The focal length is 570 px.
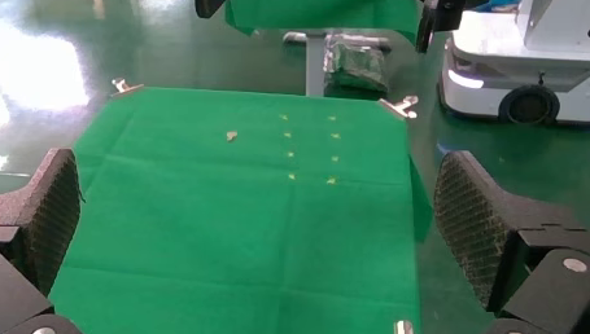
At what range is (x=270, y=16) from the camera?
1.627 metres

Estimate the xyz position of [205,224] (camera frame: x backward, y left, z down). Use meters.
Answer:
(-0.812, 0.131, 0.083)

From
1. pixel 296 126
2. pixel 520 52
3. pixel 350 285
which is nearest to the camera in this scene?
pixel 350 285

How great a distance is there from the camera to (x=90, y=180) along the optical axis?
0.870 metres

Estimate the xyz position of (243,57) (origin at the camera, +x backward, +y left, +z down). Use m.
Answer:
(-2.991, 0.284, -0.587)

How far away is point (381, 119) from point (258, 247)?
0.417 m

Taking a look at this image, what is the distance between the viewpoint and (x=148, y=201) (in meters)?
0.844

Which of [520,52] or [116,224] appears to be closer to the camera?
[116,224]

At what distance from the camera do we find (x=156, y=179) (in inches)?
34.99

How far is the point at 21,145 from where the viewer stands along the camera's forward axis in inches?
86.40

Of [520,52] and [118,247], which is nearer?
[118,247]

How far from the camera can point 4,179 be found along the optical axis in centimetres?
201.3

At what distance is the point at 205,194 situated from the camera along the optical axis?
34.13 inches

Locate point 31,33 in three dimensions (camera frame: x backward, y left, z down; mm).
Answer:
(-3115, 1544, -786)

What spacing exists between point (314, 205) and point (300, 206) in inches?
0.88

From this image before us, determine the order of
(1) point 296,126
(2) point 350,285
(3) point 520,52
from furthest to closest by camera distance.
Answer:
(3) point 520,52, (1) point 296,126, (2) point 350,285

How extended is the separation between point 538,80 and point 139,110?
1.549 m

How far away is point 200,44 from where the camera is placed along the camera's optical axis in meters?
3.111

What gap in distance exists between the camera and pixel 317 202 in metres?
0.870

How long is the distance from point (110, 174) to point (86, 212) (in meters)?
0.096

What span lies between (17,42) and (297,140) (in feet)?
8.590

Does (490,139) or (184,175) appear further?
(490,139)

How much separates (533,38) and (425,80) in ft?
1.856
